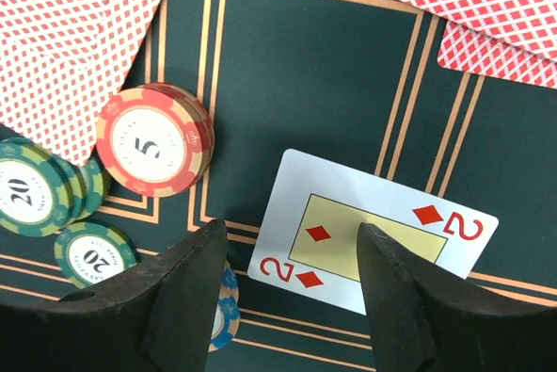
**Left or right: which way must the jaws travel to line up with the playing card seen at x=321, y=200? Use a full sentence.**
For alignment with the playing card seen at x=321, y=200, the direction of travel is right.

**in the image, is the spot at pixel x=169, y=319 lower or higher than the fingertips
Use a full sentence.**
The spot at pixel x=169, y=319 is lower in the image.

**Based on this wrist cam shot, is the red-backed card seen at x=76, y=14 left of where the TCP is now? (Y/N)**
Y

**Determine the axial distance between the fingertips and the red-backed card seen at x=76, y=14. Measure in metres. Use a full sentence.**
The forward offset of the red-backed card seen at x=76, y=14 from the gripper's fingertips along the tool axis is 0.045 metres.

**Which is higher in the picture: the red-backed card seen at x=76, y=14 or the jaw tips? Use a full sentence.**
In the picture, the red-backed card seen at x=76, y=14 appears higher than the jaw tips.

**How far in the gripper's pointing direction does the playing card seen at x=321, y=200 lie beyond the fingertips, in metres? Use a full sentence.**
The forward offset of the playing card seen at x=321, y=200 from the gripper's fingertips along the tool axis is 0.008 metres.

